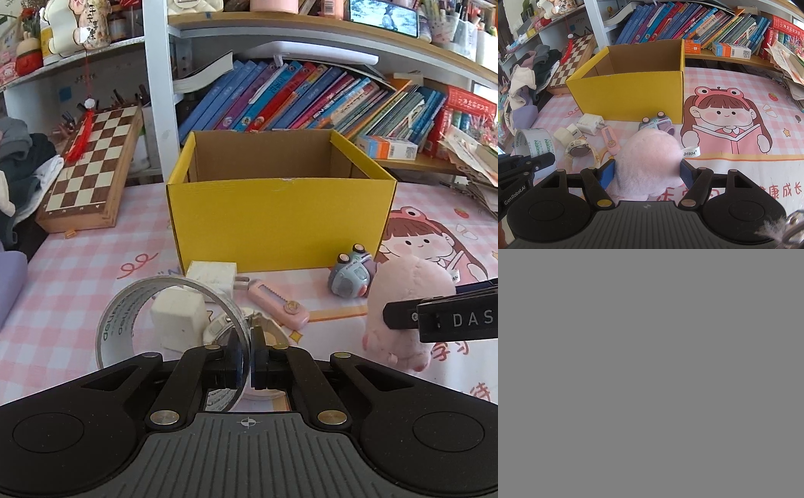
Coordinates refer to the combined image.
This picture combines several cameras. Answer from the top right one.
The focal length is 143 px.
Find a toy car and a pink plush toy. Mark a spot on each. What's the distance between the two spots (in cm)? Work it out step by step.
Toy car: at (658, 123), depth ~ 24.4 cm
Pink plush toy: at (649, 163), depth ~ 12.0 cm
Offset across the image ~ 4.1 cm
Depth offset = 24.4 - 12.0 = 12.4 cm
Distance = sqrt(offset across the image**2 + depth offset**2) = sqrt(4.1**2 + 12.4**2) = 13.1 cm
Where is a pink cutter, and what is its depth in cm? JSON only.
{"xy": [611, 140], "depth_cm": 26.2}
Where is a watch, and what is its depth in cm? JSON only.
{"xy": [579, 150], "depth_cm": 24.8}
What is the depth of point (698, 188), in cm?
6.7
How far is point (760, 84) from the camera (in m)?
0.337
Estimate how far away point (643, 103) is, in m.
0.261
